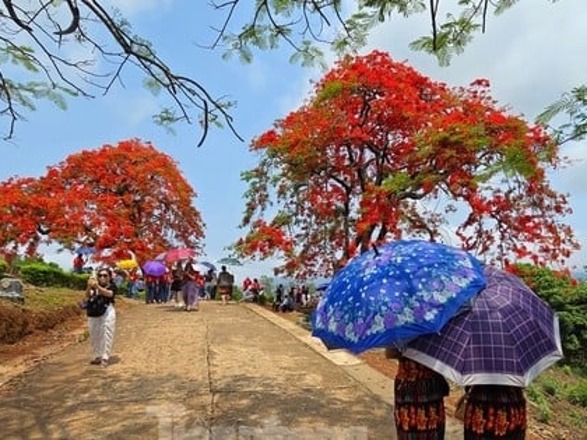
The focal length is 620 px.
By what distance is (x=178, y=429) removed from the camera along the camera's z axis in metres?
5.29

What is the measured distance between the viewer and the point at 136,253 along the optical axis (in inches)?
890

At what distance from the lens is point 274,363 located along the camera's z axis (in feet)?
27.3

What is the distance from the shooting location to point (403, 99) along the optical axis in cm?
1241

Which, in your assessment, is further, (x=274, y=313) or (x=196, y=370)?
(x=274, y=313)

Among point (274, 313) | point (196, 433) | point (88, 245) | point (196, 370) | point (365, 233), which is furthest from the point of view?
point (88, 245)

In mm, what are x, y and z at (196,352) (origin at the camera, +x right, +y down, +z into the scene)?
(-1436, 1962, 9087)

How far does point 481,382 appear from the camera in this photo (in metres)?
3.11

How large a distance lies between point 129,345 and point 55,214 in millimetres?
13372

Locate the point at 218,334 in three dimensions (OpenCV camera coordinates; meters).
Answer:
(-1.34, 2.05, 11.00)

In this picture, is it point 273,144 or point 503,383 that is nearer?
point 503,383

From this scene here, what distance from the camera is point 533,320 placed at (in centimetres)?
327

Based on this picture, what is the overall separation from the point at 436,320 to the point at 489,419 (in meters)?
0.72

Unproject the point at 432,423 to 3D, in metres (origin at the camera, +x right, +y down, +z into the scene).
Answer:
(0.78, 1.15, 3.54)

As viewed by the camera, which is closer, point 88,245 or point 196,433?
point 196,433

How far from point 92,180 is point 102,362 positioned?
1732 cm

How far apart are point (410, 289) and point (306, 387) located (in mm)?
3986

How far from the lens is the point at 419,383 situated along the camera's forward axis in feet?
11.5

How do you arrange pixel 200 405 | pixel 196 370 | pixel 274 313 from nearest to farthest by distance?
pixel 200 405 < pixel 196 370 < pixel 274 313

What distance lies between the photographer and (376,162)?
1308cm

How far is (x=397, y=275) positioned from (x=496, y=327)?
551 mm

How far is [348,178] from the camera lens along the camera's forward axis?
13.5 meters

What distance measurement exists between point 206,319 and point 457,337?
10973mm
